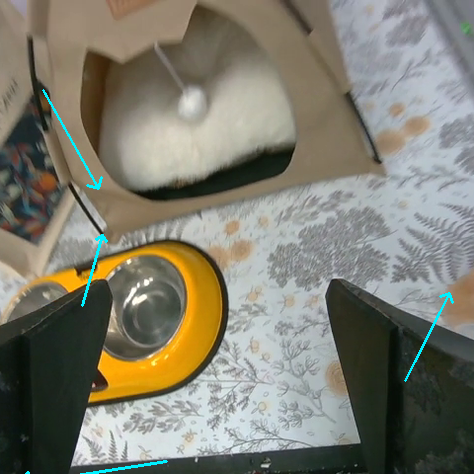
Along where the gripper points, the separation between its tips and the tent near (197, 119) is 0.36 meters.
